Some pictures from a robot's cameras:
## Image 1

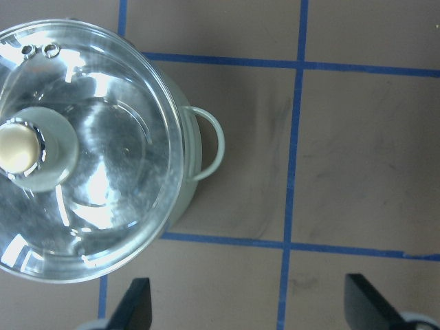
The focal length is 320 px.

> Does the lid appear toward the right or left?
left
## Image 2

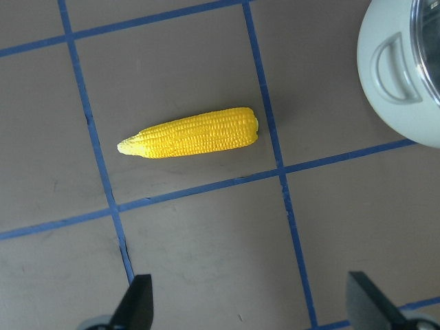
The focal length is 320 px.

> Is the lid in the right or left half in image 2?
right
